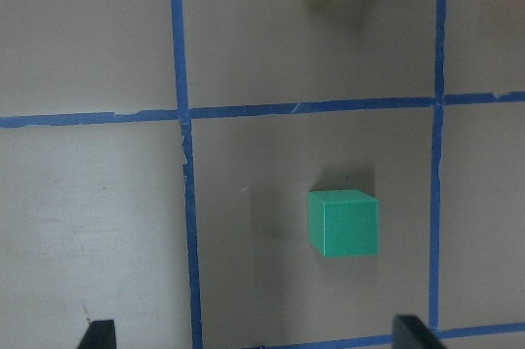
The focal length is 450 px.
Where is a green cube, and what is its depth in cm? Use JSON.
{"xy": [344, 221], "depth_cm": 38.7}
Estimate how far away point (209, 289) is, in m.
0.44
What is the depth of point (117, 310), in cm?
43.5
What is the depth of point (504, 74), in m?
0.43
